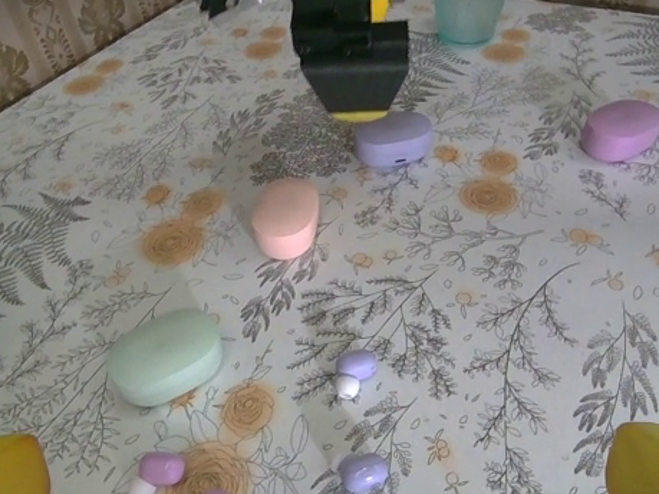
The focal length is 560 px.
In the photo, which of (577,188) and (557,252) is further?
(577,188)

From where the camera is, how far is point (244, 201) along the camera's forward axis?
40.5 cm

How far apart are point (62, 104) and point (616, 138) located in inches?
18.79

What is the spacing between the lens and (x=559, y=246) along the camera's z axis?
356 millimetres

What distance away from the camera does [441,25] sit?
55.2 centimetres

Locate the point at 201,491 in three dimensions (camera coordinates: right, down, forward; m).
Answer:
(-0.060, 0.114, 0.257)

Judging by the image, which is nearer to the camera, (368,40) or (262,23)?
(368,40)

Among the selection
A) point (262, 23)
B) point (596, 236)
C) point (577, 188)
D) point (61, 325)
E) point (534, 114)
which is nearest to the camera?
point (61, 325)

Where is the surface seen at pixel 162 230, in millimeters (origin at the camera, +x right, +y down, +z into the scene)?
(-116, -12, 388)

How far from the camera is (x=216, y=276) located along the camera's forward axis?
0.354m

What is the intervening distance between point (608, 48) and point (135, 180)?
44.9 centimetres

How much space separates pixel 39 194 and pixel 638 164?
0.449 metres

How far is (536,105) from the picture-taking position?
0.472 m

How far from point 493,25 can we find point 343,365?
0.405 metres

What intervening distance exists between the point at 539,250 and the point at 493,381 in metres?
0.104

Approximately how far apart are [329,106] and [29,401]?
0.236 meters

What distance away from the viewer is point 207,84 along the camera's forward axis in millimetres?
534

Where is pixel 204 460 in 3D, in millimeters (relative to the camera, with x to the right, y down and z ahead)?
(-61, 103, 268)

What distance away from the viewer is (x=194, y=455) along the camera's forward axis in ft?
0.883

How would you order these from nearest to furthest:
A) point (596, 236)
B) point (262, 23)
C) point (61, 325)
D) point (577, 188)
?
point (61, 325)
point (596, 236)
point (577, 188)
point (262, 23)

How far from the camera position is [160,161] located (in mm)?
448

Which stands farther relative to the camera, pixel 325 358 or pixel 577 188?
pixel 577 188

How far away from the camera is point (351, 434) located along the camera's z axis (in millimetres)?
274
